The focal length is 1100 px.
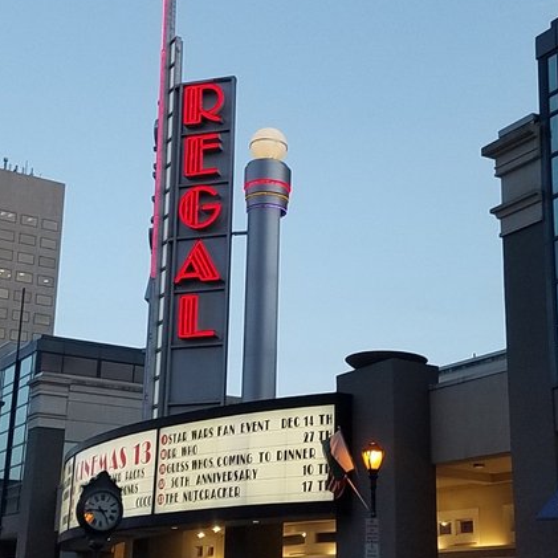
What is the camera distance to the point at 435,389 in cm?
2655

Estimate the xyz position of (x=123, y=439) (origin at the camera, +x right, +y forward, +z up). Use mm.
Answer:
(-4599, 32818, -4762)

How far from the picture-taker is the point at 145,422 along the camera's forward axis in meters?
31.7

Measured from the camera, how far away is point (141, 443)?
104ft

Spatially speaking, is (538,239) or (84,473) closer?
(538,239)

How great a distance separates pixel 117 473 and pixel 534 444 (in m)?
14.7

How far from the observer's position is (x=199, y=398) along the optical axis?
123 feet

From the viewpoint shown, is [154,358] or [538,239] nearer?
[538,239]

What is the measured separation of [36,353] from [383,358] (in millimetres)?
24664

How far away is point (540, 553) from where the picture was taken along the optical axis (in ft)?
71.5

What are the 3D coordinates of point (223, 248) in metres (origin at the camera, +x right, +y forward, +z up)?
(-1.94, 38.54, 1.06)

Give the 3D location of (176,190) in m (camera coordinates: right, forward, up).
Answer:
(-3.68, 39.92, 3.20)

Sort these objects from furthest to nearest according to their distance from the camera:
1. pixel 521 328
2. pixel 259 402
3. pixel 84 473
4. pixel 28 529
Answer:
pixel 28 529, pixel 84 473, pixel 259 402, pixel 521 328

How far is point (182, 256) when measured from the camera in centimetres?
3888

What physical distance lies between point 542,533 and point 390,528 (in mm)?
4619

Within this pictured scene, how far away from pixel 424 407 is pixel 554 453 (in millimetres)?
5113

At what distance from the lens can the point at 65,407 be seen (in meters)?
46.7

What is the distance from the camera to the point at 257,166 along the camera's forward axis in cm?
4025

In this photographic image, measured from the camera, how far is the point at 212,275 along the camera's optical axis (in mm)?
38039

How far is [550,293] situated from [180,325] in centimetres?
1782

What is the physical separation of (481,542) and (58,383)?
75.9 ft

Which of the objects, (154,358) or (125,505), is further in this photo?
(154,358)

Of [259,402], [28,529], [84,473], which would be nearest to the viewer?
[259,402]
